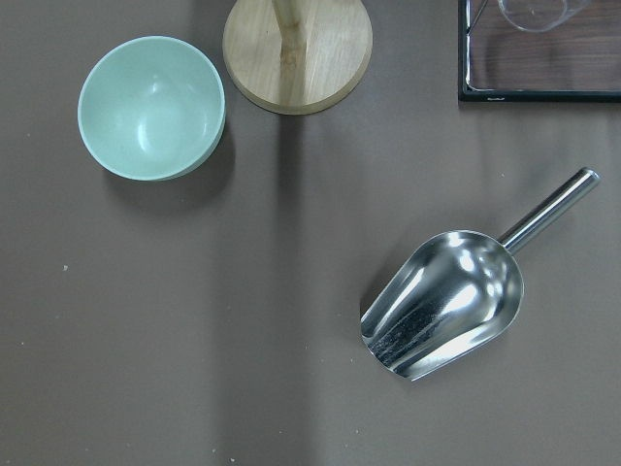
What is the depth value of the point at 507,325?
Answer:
~37 cm
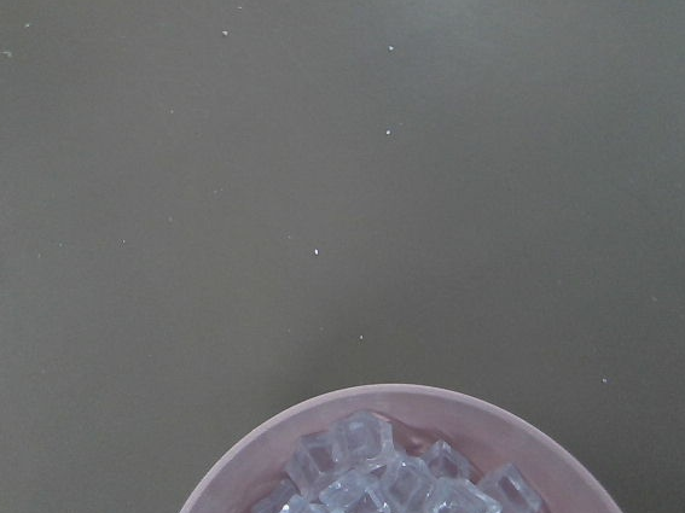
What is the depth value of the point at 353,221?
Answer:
~36 cm
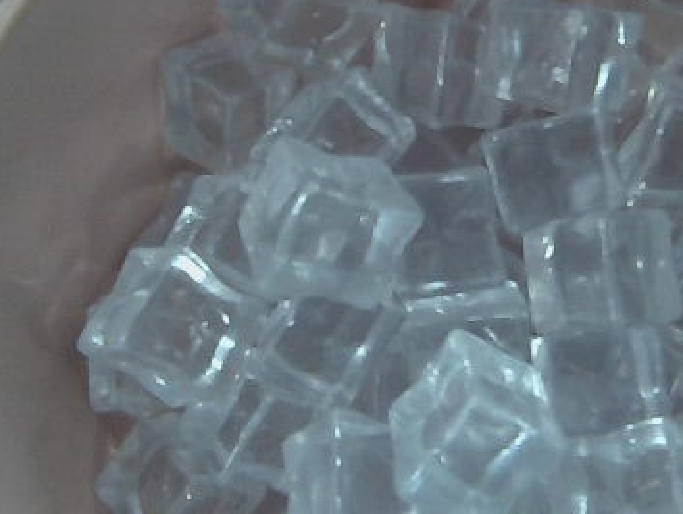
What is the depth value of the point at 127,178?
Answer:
~21 cm
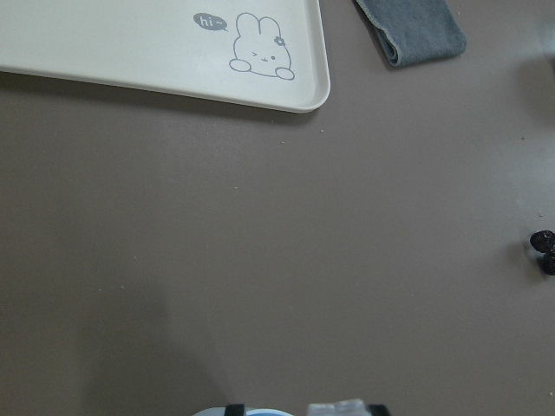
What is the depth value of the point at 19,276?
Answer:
~23 cm
